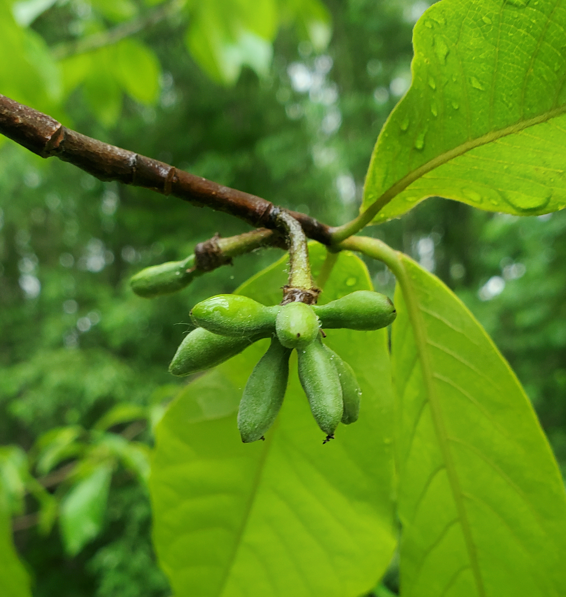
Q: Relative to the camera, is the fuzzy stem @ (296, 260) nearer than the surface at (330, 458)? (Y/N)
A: Y.
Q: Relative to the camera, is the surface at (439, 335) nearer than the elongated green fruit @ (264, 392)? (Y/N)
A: N.
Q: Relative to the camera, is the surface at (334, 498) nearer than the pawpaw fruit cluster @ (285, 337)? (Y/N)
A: N.
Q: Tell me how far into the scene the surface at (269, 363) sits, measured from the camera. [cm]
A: Approximately 18.7 cm.
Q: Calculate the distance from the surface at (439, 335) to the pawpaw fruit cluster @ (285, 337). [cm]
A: Approximately 9.5 cm.
